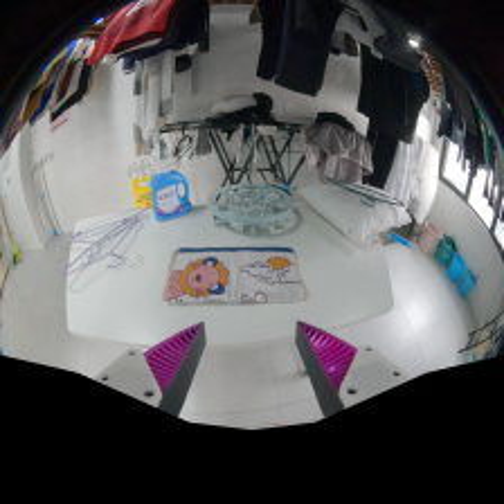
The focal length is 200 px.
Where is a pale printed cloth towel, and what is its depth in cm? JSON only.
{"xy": [232, 277], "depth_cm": 49.1}
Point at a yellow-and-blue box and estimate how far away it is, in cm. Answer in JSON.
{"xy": [142, 194], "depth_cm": 148.8}
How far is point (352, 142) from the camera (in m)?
1.069
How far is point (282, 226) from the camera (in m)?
0.712
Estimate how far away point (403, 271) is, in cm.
171.8
